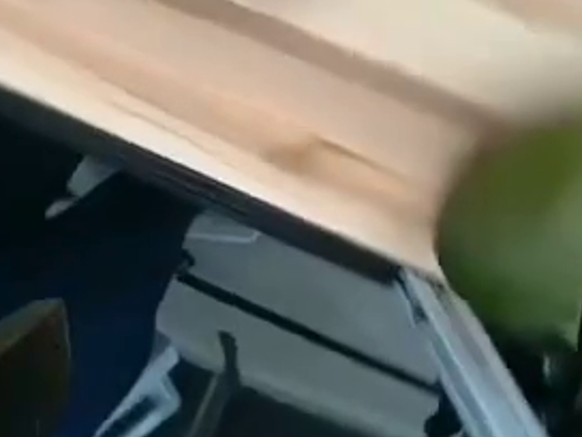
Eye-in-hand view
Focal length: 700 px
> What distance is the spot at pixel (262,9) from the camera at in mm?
approx. 235 mm
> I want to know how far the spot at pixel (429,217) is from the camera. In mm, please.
approx. 281 mm
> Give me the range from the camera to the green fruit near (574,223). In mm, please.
approx. 196 mm
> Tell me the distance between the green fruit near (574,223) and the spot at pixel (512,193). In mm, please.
approx. 19 mm
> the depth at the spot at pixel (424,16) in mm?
approx. 217 mm
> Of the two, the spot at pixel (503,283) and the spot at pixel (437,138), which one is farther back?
the spot at pixel (437,138)
